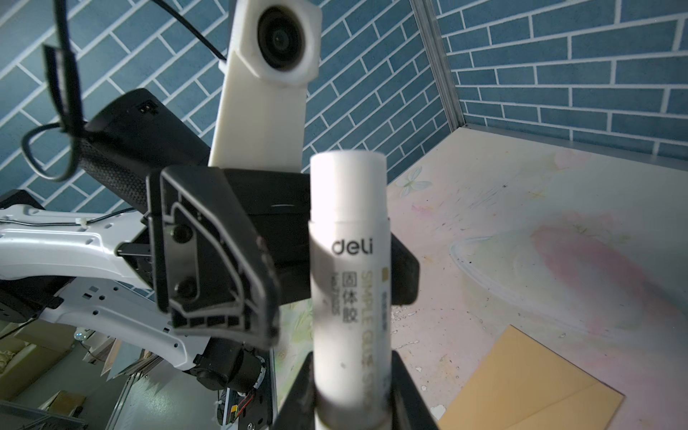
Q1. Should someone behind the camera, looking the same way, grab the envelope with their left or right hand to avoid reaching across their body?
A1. right

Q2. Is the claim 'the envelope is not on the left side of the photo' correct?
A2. yes

